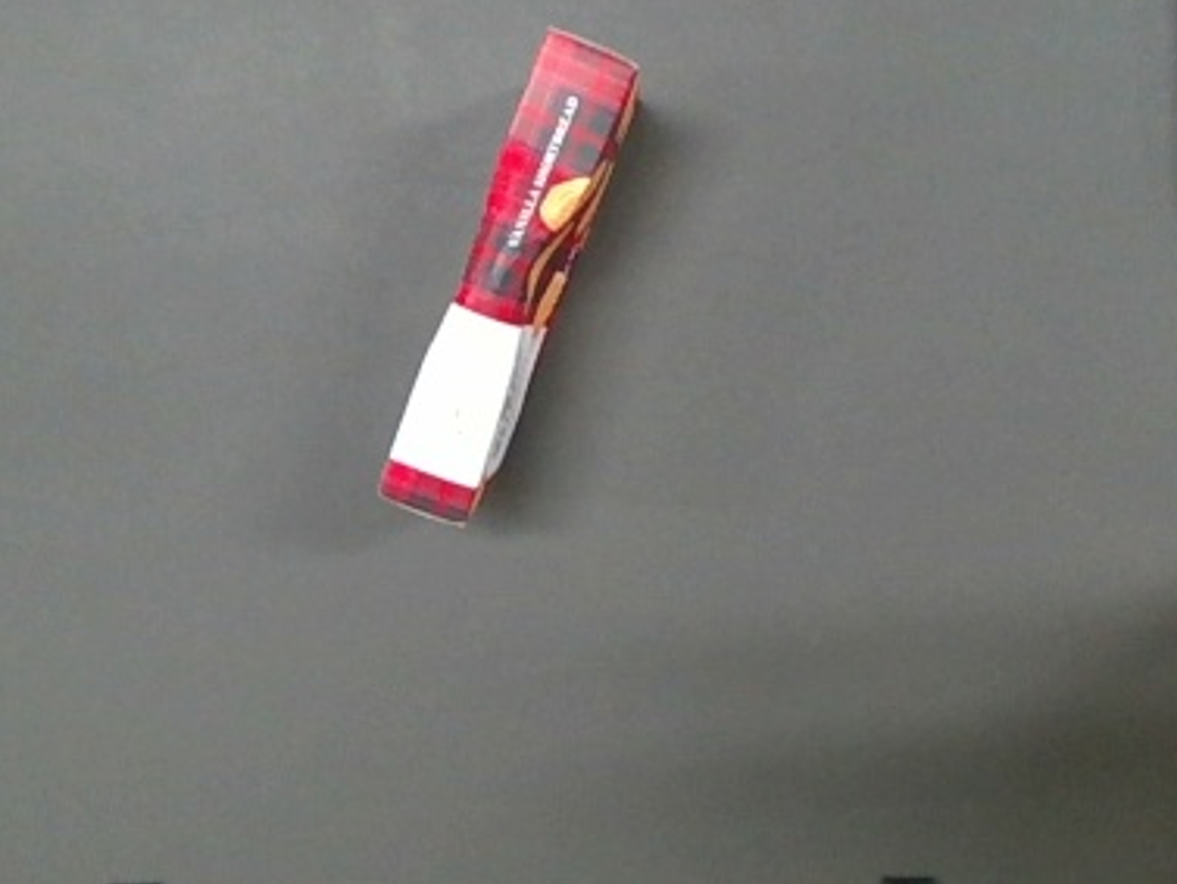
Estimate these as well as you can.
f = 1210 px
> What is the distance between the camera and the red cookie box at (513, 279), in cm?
50.5 centimeters
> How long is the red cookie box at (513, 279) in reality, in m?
0.208 meters
